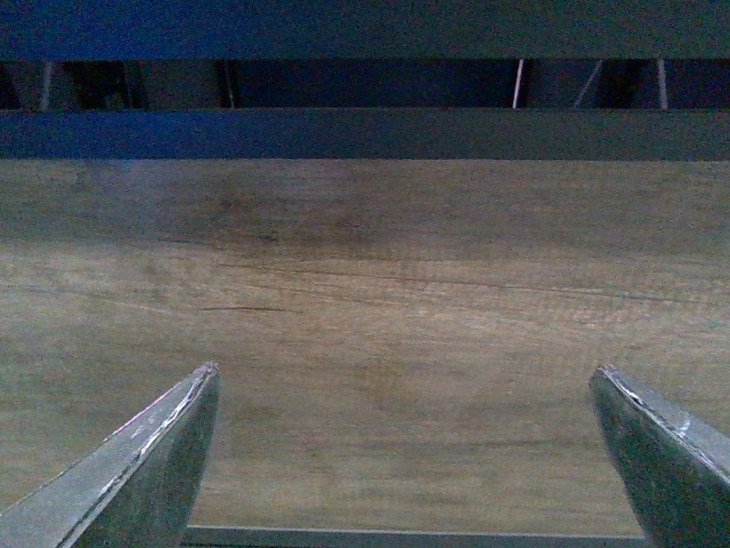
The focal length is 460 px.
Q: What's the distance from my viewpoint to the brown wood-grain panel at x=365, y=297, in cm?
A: 30.4 cm
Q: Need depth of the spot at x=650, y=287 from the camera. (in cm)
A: 29.0 cm
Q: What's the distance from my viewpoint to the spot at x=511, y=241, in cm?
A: 28.0 cm
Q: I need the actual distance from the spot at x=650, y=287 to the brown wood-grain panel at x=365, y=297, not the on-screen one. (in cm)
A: 18.4 cm
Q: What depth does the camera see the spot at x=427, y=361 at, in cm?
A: 32.7 cm
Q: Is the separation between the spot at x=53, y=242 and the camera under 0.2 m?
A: No
